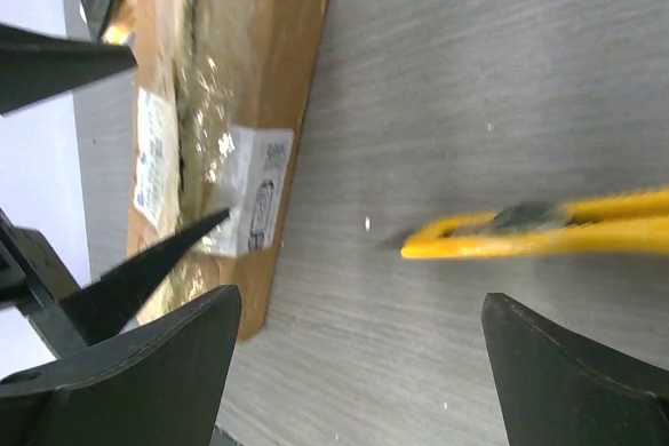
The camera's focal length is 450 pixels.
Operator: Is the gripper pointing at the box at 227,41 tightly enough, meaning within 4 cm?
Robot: No.
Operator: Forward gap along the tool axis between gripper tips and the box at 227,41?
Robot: Roughly 4.9 in ahead of the tips.
